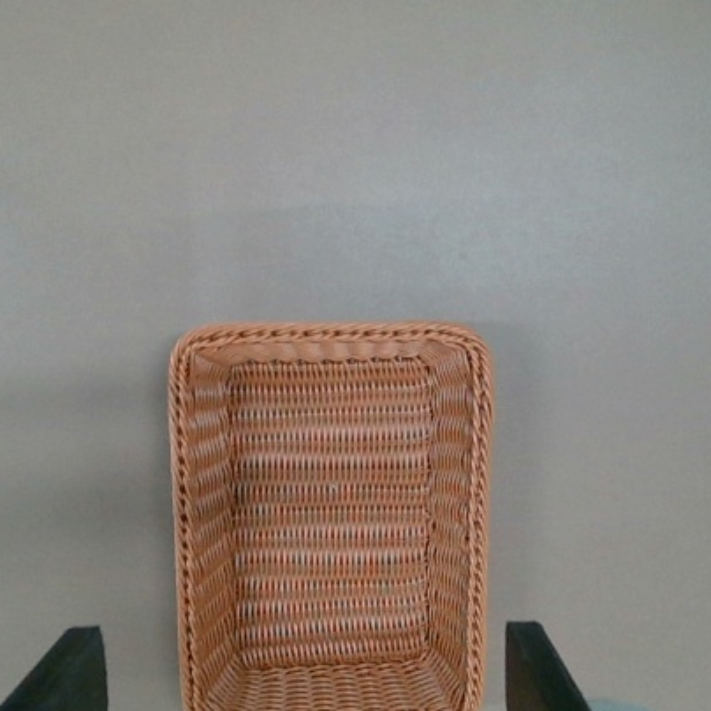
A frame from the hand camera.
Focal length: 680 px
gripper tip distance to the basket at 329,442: 40.1cm.
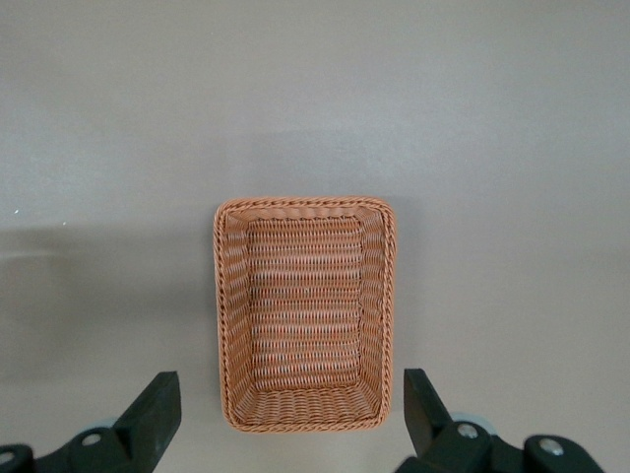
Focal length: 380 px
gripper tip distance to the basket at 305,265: 39.9cm.
